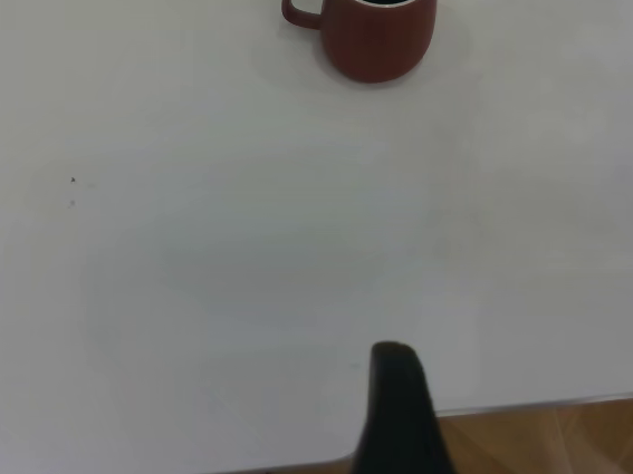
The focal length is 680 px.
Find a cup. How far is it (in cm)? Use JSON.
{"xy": [374, 21], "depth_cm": 52.7}
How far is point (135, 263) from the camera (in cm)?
52.6
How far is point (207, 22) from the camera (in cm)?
63.2
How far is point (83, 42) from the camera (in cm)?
62.6
